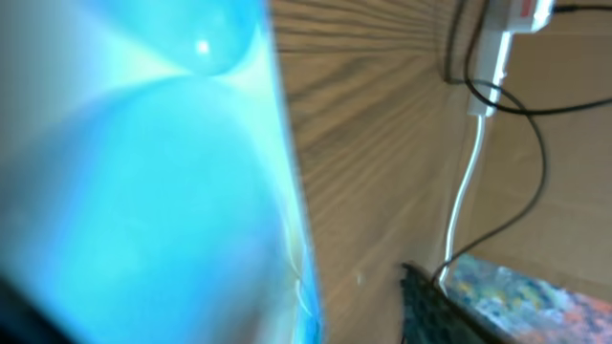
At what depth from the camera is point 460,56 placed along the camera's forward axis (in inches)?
11.68

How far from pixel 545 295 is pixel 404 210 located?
0.829 meters

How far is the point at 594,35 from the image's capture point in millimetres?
627

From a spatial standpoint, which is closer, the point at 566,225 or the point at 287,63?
the point at 287,63

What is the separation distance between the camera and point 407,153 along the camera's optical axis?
0.227 metres

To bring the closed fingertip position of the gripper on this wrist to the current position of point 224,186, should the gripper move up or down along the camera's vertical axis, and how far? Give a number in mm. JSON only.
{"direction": "up", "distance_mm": 30}

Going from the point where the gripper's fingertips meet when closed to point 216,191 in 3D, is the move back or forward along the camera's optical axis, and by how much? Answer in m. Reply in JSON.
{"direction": "back", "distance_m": 0.019}

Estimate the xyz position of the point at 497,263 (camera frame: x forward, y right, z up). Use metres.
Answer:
(0.874, 0.541, -0.257)

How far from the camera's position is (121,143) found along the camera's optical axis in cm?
5.5

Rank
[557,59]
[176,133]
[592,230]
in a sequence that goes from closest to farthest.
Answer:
1. [176,133]
2. [557,59]
3. [592,230]

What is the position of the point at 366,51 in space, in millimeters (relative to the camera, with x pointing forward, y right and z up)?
(141, 27, 55)

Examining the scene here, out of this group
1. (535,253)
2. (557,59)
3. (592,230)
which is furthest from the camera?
(535,253)

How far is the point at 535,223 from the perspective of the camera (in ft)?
2.598

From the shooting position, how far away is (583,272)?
75.9 centimetres

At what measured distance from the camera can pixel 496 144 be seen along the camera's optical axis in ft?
2.592

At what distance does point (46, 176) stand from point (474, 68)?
424mm

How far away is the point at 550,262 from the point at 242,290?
3.201 ft

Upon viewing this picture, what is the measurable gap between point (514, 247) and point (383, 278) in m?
0.785

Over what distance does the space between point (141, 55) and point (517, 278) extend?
40.60 inches

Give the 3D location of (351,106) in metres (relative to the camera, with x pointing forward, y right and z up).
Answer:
(0.141, 0.020, 0.030)

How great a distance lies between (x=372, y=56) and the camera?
0.147m

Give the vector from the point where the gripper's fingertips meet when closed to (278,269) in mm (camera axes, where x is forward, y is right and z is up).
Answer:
(18, -9, -2)

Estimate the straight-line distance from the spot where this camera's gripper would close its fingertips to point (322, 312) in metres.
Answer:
0.082

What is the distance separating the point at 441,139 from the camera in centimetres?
30.8

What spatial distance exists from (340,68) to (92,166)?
9.8 cm

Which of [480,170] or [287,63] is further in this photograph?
[480,170]

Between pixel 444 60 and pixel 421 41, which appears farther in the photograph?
pixel 444 60
